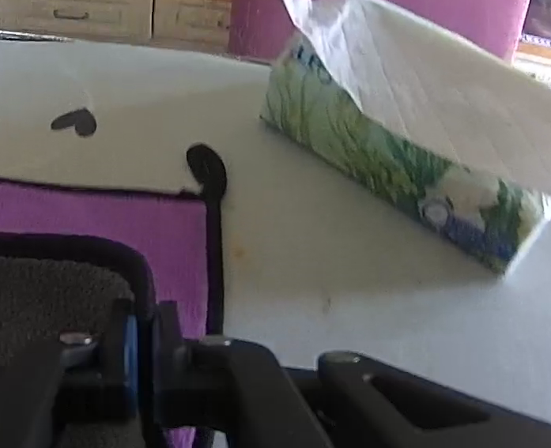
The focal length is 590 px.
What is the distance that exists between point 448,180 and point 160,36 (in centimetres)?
150.9

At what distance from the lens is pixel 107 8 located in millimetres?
1558

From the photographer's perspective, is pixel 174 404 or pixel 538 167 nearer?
pixel 174 404

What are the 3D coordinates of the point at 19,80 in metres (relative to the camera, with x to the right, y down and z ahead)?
(-0.166, -0.094, 0.350)

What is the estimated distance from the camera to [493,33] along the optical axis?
1.401 metres

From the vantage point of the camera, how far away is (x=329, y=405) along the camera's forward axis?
0.088 m

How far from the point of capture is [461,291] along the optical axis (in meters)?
0.297

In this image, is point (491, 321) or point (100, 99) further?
point (100, 99)

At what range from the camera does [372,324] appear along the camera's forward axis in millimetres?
273

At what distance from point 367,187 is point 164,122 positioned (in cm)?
12.7

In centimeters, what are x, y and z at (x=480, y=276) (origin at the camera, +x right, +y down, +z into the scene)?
(11.2, 2.9, 30.6)

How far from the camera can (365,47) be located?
29.2 cm

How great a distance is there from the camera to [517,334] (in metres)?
0.283

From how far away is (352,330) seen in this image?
0.879 ft

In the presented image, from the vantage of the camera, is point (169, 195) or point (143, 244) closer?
point (143, 244)

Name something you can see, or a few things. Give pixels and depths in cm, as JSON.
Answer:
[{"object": "tissue pack", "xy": [428, 141], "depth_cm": 27.1}]

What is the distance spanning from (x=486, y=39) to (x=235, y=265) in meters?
1.355

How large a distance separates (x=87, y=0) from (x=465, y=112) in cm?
152.4
